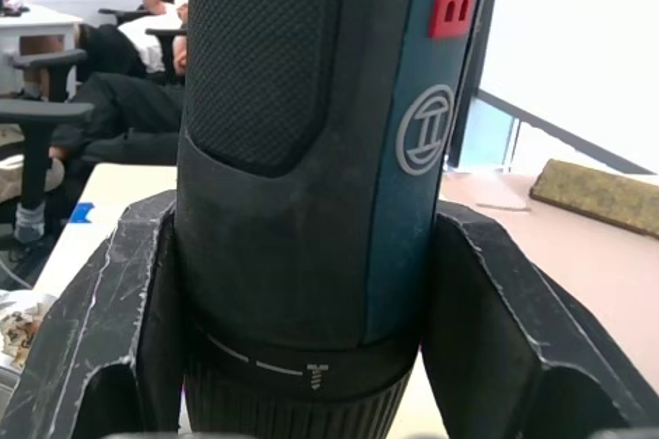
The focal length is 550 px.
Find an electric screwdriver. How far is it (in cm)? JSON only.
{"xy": [330, 34], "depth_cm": 5.7}
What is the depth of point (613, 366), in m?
0.057
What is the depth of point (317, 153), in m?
0.061
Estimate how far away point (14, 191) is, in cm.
131.2
